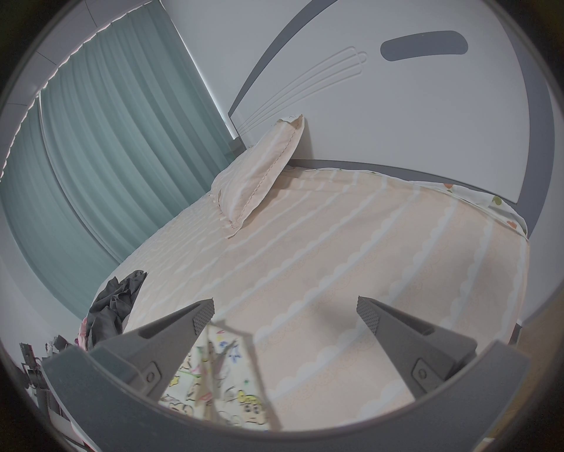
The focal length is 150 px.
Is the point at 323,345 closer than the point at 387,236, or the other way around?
the point at 323,345

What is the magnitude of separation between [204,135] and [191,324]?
5.419 feet

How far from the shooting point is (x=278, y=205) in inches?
17.88

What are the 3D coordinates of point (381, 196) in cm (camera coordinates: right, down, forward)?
(21.0, -6.2, 28.2)

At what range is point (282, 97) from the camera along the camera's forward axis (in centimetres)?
44.1

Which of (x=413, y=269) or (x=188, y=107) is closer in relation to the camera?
(x=413, y=269)

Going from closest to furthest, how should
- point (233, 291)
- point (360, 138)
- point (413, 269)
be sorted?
point (413, 269) → point (233, 291) → point (360, 138)

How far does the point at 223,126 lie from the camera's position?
1.284 metres

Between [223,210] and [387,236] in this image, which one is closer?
[387,236]

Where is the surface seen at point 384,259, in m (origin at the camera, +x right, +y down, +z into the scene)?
(0.149, 0.048, 0.192)

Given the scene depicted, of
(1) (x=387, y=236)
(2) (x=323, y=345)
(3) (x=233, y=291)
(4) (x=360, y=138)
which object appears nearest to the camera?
(2) (x=323, y=345)

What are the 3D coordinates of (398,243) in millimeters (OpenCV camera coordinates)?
(180, 26, 197)

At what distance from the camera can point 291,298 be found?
0.682ft

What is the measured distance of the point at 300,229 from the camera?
0.324 m

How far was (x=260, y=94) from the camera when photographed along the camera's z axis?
1.727 feet

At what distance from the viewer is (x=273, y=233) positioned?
0.354 m

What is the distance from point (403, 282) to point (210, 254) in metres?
0.423

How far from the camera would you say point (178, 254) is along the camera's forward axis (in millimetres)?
488

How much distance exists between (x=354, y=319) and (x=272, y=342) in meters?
0.104

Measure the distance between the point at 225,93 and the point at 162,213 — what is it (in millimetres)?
1203

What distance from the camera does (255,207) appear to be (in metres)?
0.447

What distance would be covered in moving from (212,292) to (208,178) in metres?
1.428

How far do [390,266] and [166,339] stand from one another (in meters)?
0.243
